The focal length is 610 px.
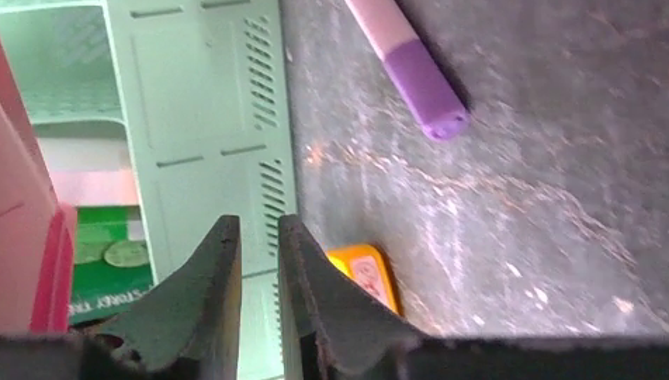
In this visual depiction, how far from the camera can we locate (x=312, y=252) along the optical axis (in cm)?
11.4

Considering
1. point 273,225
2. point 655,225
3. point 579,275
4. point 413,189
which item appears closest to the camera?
point 655,225

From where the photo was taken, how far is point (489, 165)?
16.2 centimetres

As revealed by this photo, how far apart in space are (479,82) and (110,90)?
0.39 metres

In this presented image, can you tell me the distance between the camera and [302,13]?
280 mm

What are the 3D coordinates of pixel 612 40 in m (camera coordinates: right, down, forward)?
(0.050, -0.027, 0.115)

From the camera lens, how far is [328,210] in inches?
11.90

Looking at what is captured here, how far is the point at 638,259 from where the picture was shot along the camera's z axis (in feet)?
0.40

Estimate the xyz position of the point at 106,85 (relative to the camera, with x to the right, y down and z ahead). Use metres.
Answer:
(-0.193, -0.088, 0.490)

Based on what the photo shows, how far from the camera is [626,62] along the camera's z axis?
0.11 meters

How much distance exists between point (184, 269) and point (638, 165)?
0.275 feet

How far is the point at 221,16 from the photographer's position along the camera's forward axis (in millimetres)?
302

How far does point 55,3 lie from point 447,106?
414 mm

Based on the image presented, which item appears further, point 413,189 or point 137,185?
point 137,185

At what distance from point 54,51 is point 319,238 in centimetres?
32.9

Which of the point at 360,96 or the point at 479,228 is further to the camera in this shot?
the point at 360,96

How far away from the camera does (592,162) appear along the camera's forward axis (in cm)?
12.7

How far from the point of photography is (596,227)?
0.13 metres

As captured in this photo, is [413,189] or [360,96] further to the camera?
[360,96]

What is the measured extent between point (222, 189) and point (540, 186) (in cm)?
22.2

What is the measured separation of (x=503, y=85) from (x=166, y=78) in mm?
203

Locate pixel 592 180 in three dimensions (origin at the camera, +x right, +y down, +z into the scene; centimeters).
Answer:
(5.1, -0.2, 12.9)

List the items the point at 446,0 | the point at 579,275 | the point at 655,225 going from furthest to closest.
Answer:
the point at 446,0
the point at 579,275
the point at 655,225
